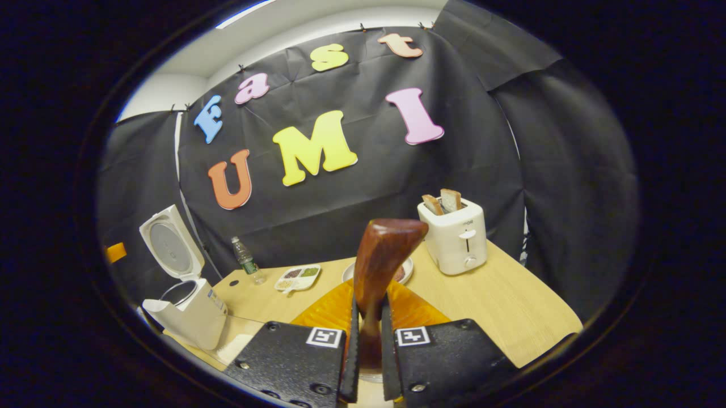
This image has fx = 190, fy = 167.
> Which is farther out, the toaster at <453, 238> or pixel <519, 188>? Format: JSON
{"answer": "pixel <519, 188>"}
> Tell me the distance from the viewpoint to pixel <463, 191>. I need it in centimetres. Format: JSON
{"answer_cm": 74.0}
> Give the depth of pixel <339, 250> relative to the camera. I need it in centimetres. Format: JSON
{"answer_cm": 82.2}
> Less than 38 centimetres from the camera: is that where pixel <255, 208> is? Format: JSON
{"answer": false}
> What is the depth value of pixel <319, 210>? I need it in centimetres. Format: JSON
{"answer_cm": 79.9}
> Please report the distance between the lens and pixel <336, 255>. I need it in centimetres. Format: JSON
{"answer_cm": 82.7}
